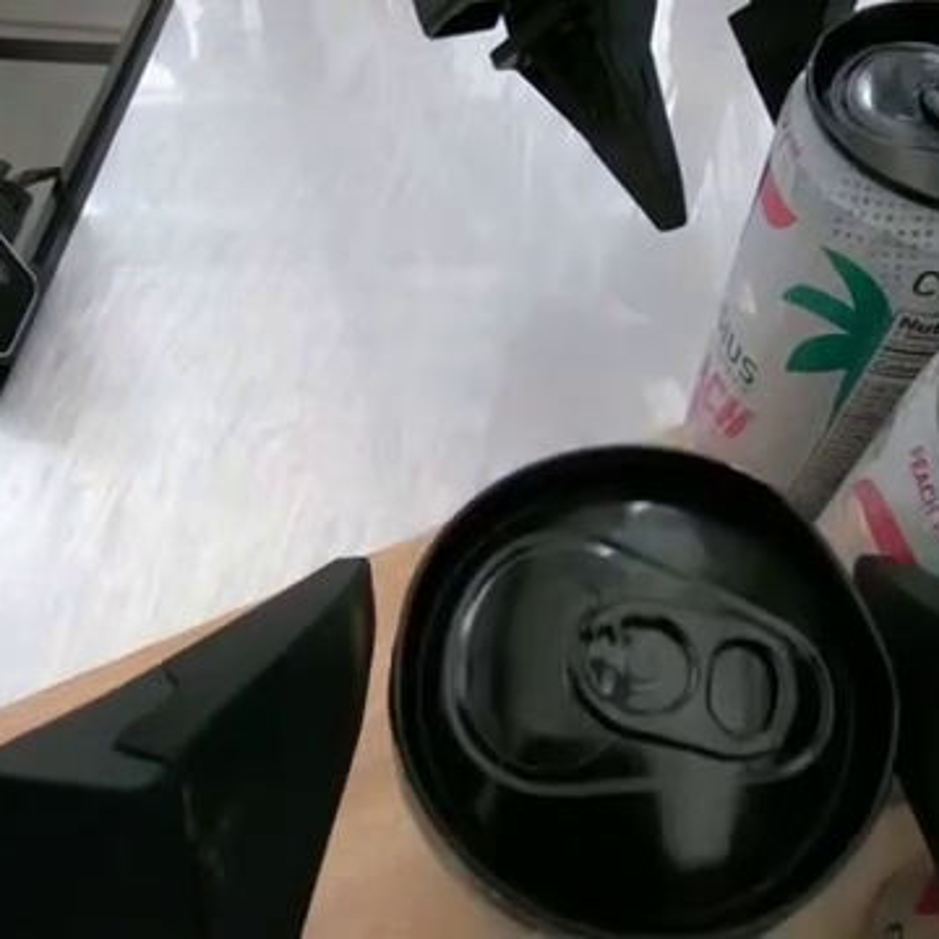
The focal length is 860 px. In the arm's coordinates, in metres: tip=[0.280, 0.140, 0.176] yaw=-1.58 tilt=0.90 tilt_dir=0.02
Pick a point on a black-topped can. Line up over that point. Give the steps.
Black-topped can: at (635, 671)
Spot straight below the gripper: (613, 615)
Offset right in the picture ≈ 0.001 m
Offset up in the picture ≈ -0.011 m
Picture right, in the arm's axes = (cos(yaw), sin(yaw)) = (cos(-1.58), sin(-1.58)) = (-0.009, -1.000)
Picture up, in the arm's axes = (-sin(yaw), cos(yaw)) = (1.000, -0.009)
Move = offset right × picture right + offset up × picture up = 0.001 × (-0.009, -1.000) + (-0.011) × (1.000, -0.009) = (-0.011, -0.001) m
Target = tip + move = (0.280, 0.140) + (-0.011, -0.001) = (0.269, 0.139) m
Distance to move = √((-0.011)² + (-0.001)²) = 0.011 m
Lined up to begin with (within 0.02 m)? 0.011 < 0.02, so yes
